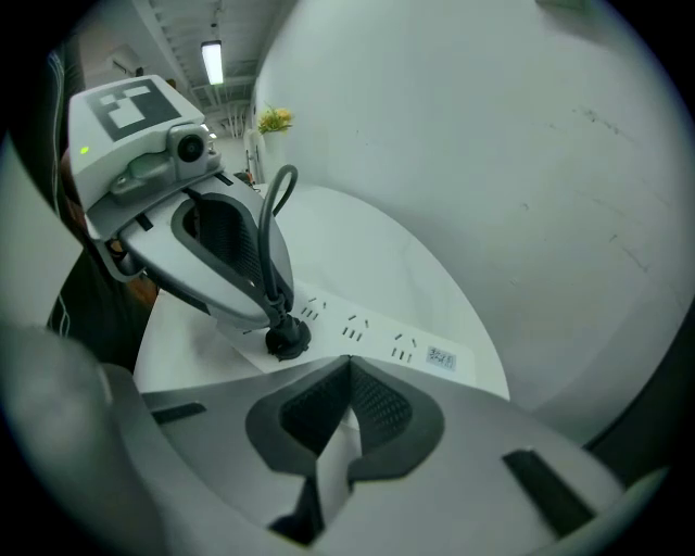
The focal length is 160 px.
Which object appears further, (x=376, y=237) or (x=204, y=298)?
(x=376, y=237)

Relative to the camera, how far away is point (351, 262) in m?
0.259

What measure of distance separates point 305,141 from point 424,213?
848 mm

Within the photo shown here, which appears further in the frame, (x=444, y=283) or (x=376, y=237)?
(x=376, y=237)

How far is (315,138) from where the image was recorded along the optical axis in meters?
0.670

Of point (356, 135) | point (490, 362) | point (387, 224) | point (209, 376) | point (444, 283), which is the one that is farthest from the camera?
point (356, 135)

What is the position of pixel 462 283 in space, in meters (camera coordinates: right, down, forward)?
(0.265, 0.016, 0.340)

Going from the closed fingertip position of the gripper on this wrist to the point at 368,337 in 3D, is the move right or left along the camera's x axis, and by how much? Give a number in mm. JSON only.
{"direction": "right", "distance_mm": 24}

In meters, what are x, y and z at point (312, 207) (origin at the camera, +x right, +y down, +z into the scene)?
(-0.112, -0.211, 0.471)

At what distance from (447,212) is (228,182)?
1.263ft

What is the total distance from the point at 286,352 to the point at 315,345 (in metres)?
0.025

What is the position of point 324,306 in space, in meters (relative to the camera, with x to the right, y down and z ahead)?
(-0.024, 0.028, 0.153)

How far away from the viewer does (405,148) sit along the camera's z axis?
340 millimetres

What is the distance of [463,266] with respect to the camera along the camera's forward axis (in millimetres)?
326

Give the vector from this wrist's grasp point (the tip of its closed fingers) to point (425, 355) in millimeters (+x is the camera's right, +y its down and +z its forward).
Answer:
(67, 9, 9)

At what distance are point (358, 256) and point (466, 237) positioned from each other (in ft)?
0.783

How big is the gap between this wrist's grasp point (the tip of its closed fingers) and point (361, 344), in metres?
0.035

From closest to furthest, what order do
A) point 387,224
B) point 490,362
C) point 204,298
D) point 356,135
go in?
point 204,298, point 490,362, point 387,224, point 356,135

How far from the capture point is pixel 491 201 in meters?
0.230

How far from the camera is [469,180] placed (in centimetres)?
25.0

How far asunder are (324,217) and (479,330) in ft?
1.293

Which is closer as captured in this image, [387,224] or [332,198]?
[387,224]

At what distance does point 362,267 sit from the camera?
249mm

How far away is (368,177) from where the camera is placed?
0.491 m

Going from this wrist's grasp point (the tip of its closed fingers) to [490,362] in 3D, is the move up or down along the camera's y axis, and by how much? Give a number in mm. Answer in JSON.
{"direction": "down", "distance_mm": 41}

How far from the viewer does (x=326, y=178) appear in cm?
70.3

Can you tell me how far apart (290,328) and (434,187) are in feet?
1.310
